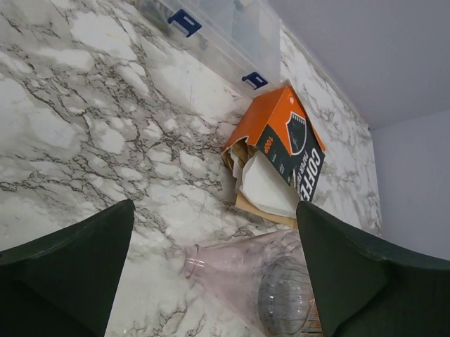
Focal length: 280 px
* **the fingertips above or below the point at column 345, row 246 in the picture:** above
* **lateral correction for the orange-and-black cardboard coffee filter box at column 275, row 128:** right
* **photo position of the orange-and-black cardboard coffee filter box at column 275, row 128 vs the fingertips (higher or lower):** higher
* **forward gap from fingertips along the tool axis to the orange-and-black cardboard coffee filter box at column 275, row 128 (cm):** 17.2
